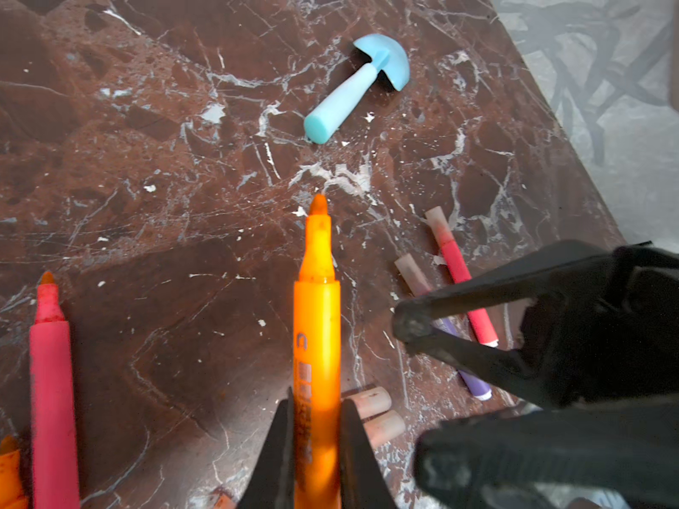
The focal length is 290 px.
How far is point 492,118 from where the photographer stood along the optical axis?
0.418 meters

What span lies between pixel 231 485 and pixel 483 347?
15.6cm

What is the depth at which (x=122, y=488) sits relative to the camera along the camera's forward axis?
13.8cm

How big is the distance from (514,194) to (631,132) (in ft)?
1.020

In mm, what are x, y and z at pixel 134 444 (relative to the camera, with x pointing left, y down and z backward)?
(110, 95, -145)

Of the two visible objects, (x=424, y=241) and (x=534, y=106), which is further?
(x=534, y=106)

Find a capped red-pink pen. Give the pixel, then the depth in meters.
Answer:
[454, 258], 0.285 meters

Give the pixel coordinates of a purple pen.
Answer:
[470, 378]

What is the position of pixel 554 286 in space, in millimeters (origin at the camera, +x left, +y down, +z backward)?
(-80, 11, -114)

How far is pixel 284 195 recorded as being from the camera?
0.230 metres

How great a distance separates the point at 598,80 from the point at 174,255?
2.306 ft

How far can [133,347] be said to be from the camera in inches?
6.15

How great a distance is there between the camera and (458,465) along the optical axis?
6.6 cm

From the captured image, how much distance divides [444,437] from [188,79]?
27.0 centimetres

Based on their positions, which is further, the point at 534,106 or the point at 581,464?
the point at 534,106

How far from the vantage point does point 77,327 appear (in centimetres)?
14.7

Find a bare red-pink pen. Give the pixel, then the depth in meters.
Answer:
(50,374), 0.129 meters

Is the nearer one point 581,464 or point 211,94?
point 581,464

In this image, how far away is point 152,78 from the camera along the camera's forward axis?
8.08 inches

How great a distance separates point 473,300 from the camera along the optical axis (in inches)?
4.57

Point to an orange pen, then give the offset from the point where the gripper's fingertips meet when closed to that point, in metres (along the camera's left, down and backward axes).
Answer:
(316,330), offset (-0.001, -0.030, 0.010)

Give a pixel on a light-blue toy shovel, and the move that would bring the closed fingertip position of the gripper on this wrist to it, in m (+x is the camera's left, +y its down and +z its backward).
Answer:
[353, 88], offset (-0.020, -0.196, -0.174)
